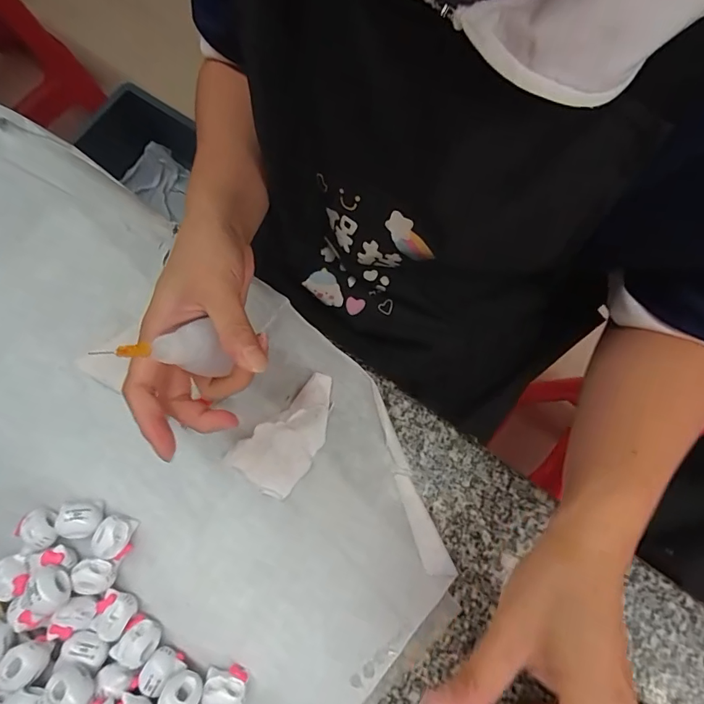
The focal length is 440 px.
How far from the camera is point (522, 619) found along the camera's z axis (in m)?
0.19

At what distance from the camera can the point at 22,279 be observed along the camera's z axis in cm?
33.0

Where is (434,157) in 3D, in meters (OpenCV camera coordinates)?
(0.047, -0.112, 0.253)

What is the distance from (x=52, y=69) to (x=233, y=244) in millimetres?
1417

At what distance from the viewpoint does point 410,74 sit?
230mm

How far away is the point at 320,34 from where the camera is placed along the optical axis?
23.7 centimetres

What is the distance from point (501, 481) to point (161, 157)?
1.09 m

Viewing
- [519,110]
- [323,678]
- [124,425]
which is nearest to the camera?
[519,110]

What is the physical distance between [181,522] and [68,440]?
0.10 m

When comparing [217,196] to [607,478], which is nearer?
[607,478]

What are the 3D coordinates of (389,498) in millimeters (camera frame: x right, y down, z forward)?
(25, 98, 297)

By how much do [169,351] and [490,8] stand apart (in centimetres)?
19.6

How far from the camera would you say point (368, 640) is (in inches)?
10.80

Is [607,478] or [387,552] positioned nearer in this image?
[607,478]

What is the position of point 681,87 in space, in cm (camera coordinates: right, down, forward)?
(13.0, -10.4, 17.4)

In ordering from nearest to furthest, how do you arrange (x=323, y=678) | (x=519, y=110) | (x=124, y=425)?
(x=519, y=110) < (x=323, y=678) < (x=124, y=425)

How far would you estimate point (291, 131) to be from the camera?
0.29 meters

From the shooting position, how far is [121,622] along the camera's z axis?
264mm

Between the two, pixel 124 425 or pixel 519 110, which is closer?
pixel 519 110

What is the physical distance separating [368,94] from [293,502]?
255mm

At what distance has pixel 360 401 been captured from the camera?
0.32m

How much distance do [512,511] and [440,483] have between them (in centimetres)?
5.2

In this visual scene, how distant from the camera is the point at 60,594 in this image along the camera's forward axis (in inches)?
10.03
